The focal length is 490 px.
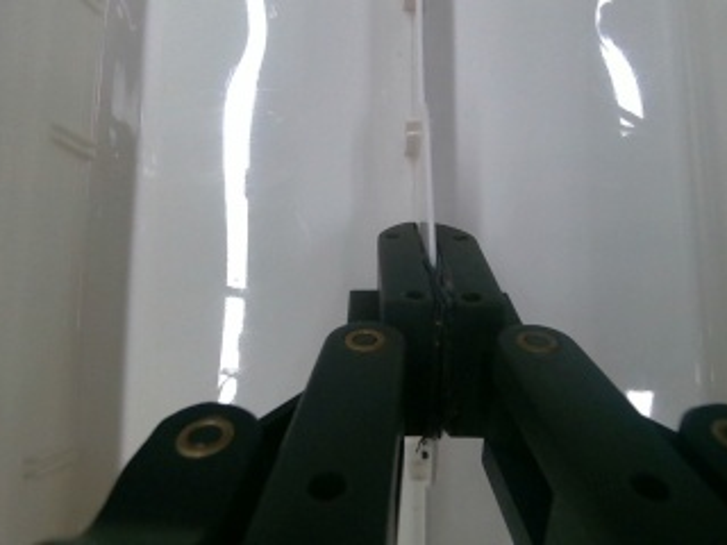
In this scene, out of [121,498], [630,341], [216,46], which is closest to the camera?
[121,498]

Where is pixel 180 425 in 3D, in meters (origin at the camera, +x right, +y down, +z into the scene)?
(-0.024, 0.020, 0.066)

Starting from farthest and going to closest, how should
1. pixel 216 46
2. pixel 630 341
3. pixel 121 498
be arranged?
pixel 216 46
pixel 630 341
pixel 121 498

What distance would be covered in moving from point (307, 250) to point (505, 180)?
8.0cm

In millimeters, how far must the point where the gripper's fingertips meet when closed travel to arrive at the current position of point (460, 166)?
90

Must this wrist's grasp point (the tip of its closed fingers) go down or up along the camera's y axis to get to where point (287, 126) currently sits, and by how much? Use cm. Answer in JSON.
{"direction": "up", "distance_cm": 5.4}

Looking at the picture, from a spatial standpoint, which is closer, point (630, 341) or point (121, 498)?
point (121, 498)

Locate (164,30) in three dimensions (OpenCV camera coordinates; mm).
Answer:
(-82, -100, 207)

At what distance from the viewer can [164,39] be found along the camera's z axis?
0.678 ft

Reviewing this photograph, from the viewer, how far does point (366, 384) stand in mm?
71

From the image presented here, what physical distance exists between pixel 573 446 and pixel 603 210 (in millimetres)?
145

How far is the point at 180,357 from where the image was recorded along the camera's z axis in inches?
7.67

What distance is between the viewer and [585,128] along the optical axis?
18.3 cm

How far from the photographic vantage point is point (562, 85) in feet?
0.61

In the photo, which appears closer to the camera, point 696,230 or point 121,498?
point 121,498

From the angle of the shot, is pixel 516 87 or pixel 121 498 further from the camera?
pixel 516 87

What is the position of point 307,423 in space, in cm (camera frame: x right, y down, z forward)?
(-0.7, 1.9, 6.4)

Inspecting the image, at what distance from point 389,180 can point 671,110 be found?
0.11 metres

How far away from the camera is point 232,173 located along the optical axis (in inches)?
7.83

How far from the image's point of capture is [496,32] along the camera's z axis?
189 mm

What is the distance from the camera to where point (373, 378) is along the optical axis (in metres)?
0.07

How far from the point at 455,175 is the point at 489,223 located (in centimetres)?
2.2

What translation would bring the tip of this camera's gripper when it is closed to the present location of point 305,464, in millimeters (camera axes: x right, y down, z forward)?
(-17, 27, -50)

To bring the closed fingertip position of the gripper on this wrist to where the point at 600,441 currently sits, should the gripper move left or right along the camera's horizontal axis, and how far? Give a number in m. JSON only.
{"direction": "right", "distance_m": 0.018}

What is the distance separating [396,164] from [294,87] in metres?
0.05

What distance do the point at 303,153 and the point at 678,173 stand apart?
144mm

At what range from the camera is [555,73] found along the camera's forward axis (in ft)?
0.61
